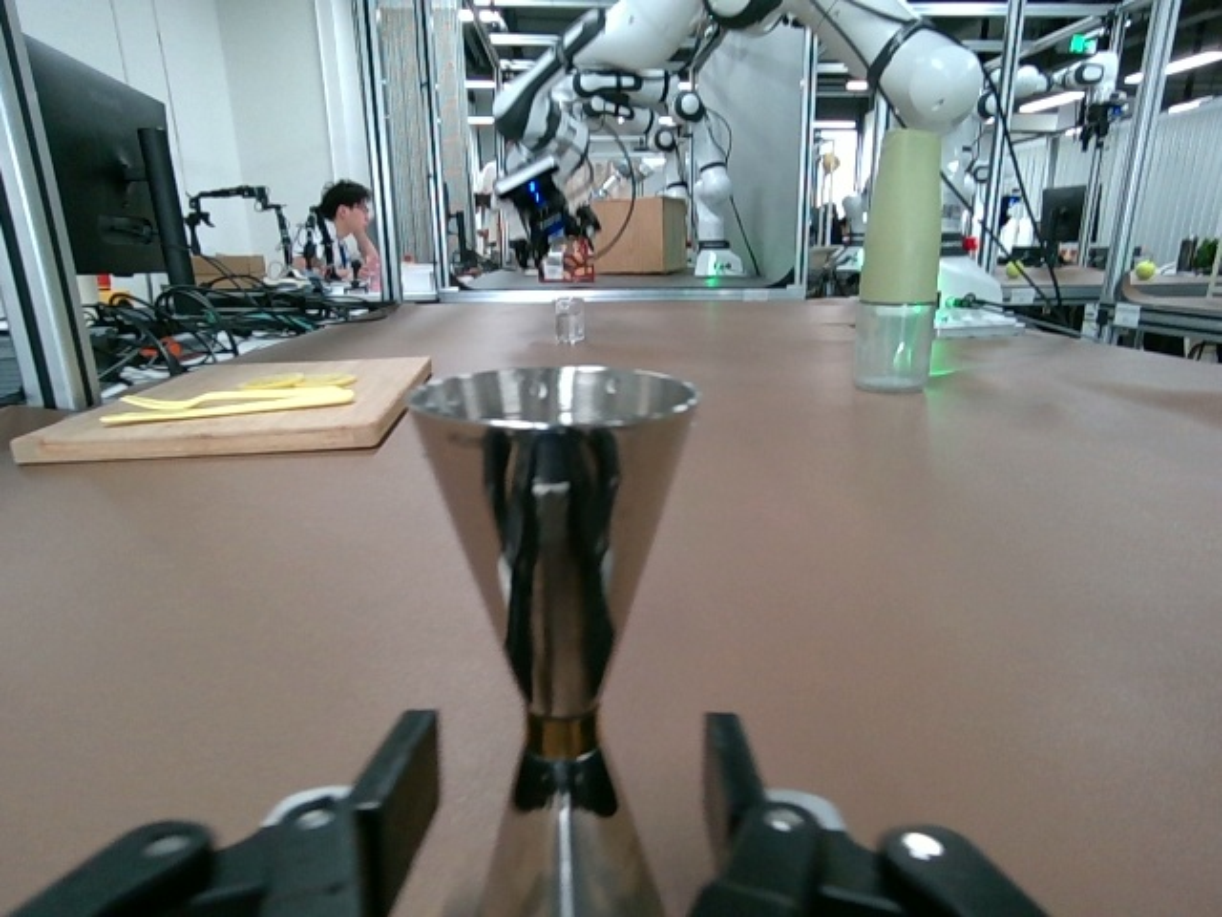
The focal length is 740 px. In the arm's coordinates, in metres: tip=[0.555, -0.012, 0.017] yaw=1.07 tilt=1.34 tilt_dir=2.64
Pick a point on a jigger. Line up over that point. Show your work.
Jigger: pixel (554, 463)
Going straight down, the gripper lands at: (578, 854)
Gap right in the picture ≈ 0.003 m
Gap up in the picture ≈ -0.027 m (measured in the arm's xy plane; from this camera angle, the point appears above the landing spot)
Picture right, in the arm's axes = (cos(yaw), sin(yaw)) = (cos(1.07), sin(1.07)) = (0.480, 0.877)
Picture up, in the arm's axes = (-sin(yaw), cos(yaw)) = (-0.877, 0.480)
Move = gap right · picture right + gap up · picture up = 0.003 · (0.480, 0.877) + (-0.027) · (-0.877, 0.480) = (0.025, -0.010) m
Target = tip + move = (0.555, -0.012) + (0.025, -0.010) = (0.580, -0.022) m
Distance to move = √(0.025² + (-0.010)²) = 0.027 m
Lined up before moving (within 0.02 m)? 0.027 ≥ 0.02, so no
